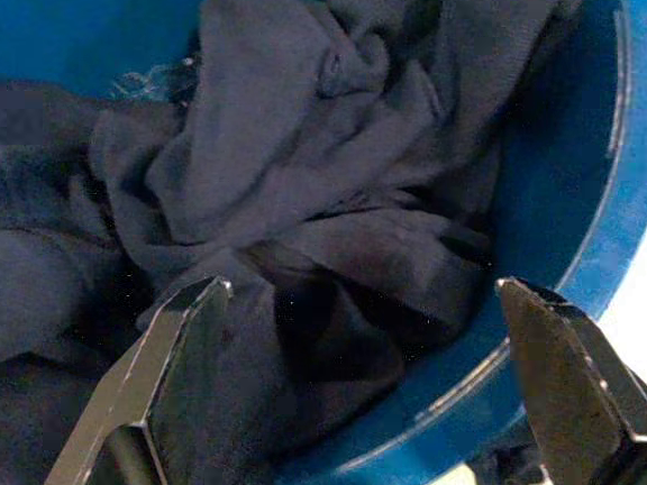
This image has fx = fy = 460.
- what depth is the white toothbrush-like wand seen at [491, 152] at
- I can't spot any white toothbrush-like wand.
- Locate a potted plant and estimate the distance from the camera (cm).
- There isn't a potted plant in this view.
- Please report the distance between the lens and the crumpled dark cloth seen at [330, 191].
- 17.1 cm
- Quick check: how far is point [262, 193] from point [303, 124]?
- 3.1 cm
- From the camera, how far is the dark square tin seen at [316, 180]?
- There isn't a dark square tin in this view.
